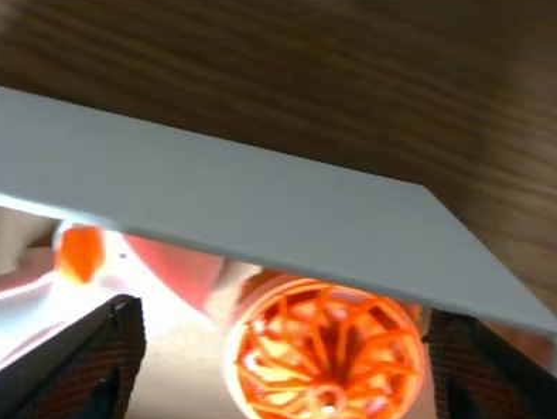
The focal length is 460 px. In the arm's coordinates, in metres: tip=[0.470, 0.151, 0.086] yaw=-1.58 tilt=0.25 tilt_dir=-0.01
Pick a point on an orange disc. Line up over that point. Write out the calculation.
Orange disc: at (323, 344)
Where the gripper would land: (282, 296)
Offset right in the image: about 0.010 m
Offset up in the image: about -0.012 m
Image right, in the arm's axes = (cos(yaw), sin(yaw)) = (cos(-1.58), sin(-1.58)) = (-0.009, -1.000)
Image up, in the arm's axes = (-sin(yaw), cos(yaw)) = (1.000, -0.009)
Move = offset right * image right + offset up * image up = 0.010 * (-0.009, -1.000) + (-0.012) * (1.000, -0.009) = (-0.012, -0.010) m
Goal = tip + move = (0.470, 0.151) + (-0.012, -0.010) = (0.458, 0.141) m
Length of the move = sqrt((-0.012)^2 + (-0.010)^2) = 0.016 m
Lined up before the move (within 0.02 m)? 0.016 < 0.02, so yes
